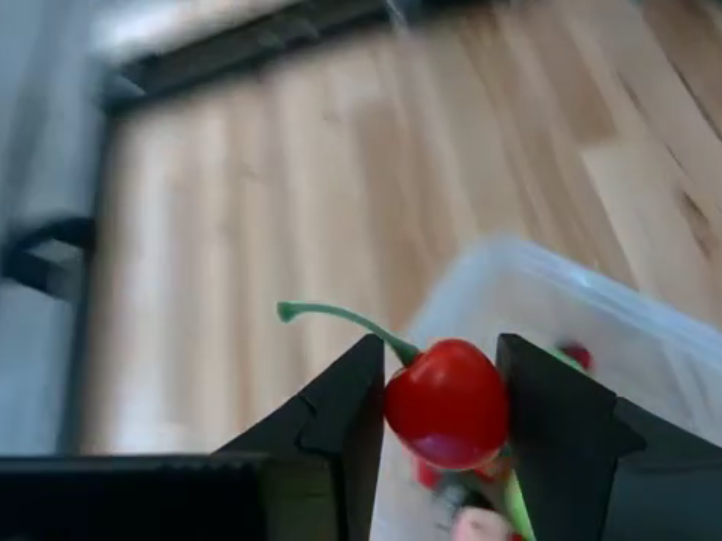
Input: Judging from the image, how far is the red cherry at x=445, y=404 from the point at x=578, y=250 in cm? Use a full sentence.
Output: distance from the red cherry at x=445, y=404 to the point at x=578, y=250 is roughly 25.8 cm
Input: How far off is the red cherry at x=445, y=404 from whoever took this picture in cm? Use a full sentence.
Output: The red cherry at x=445, y=404 has a depth from the camera of 9.1 cm.
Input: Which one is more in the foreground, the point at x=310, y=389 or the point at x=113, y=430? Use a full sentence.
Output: Comparing the point at x=310, y=389 with the point at x=113, y=430, the nearer to the camera is the point at x=310, y=389.
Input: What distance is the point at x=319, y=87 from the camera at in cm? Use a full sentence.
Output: The depth of the point at x=319, y=87 is 45.6 cm.
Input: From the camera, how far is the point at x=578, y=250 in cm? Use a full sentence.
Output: The z-distance from the camera to the point at x=578, y=250 is 31.2 cm.
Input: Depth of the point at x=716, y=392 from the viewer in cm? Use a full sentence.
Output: The point at x=716, y=392 is at a depth of 25.2 cm.
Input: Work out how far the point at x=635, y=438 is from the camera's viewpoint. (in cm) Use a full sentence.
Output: Looking through the camera, the point at x=635, y=438 is about 5.9 cm away.
